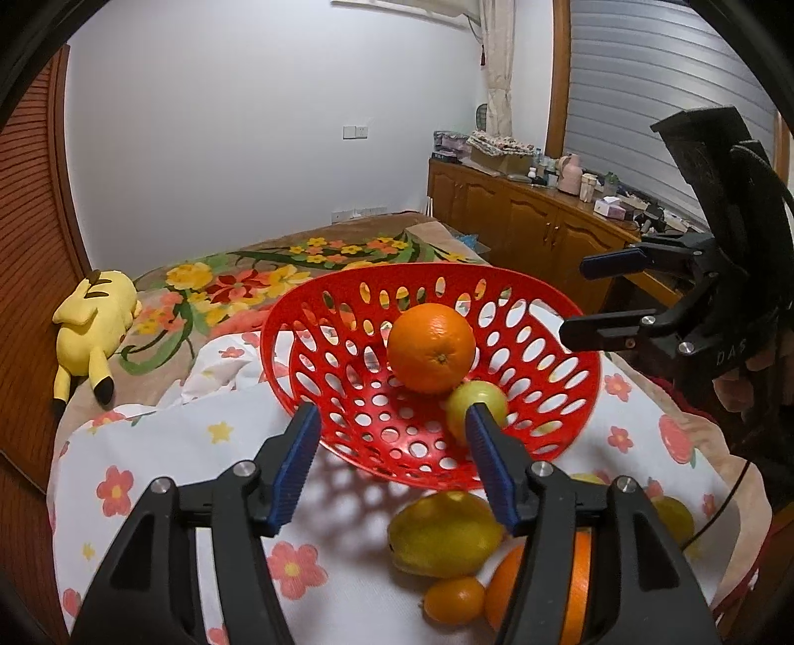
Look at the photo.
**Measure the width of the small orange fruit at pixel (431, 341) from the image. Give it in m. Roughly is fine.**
Around 0.07 m across.

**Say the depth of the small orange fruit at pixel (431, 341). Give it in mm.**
Its depth is about 228 mm.

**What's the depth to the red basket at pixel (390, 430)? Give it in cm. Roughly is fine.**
25 cm from the camera.

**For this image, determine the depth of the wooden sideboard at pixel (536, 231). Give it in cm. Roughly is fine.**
Approximately 140 cm.

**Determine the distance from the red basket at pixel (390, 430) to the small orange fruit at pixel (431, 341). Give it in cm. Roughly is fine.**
Just about 8 cm.

